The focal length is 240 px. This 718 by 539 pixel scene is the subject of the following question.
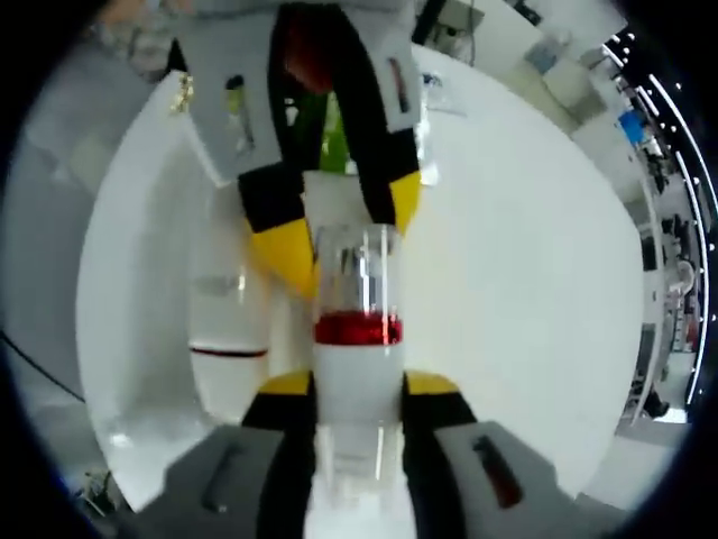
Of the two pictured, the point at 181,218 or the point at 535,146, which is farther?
the point at 535,146

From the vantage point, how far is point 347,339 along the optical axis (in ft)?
0.280

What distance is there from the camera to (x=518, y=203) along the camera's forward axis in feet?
0.552

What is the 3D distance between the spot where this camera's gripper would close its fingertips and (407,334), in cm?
2.5

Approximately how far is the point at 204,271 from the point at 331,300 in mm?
62

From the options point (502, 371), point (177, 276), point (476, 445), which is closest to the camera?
point (476, 445)

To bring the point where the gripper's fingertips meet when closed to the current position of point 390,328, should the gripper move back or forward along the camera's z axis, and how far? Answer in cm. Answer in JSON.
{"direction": "back", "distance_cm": 3.9}

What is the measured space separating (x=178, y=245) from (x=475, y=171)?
22.1 centimetres

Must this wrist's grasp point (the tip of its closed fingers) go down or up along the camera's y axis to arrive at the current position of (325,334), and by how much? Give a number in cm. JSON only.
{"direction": "up", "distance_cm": 3.0}

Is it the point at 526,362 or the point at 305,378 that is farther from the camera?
the point at 526,362

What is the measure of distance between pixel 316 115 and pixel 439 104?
0.113 m

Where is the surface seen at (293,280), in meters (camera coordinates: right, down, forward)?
(-0.028, 0.005, 0.097)

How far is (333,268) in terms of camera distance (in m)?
0.095

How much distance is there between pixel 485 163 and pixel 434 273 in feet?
0.372

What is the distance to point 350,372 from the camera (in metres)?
0.082

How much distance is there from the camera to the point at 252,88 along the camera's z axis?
0.049 metres

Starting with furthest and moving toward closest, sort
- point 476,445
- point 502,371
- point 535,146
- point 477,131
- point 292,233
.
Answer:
point 535,146
point 477,131
point 502,371
point 292,233
point 476,445

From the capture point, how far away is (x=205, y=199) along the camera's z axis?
121 millimetres

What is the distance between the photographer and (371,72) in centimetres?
6.6

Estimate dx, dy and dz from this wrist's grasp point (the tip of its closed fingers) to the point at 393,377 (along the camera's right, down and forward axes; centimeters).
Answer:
(0.2, -1.2, -4.3)

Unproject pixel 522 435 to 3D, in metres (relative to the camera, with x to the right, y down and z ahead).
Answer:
(0.161, 0.166, 0.145)

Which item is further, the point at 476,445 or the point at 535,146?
the point at 535,146

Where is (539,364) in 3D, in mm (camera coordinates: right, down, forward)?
(164, 88, 155)

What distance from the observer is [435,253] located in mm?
144

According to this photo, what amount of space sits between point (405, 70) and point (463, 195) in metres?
0.108

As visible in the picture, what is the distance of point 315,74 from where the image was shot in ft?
0.249

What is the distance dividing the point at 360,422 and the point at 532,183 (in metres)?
0.248
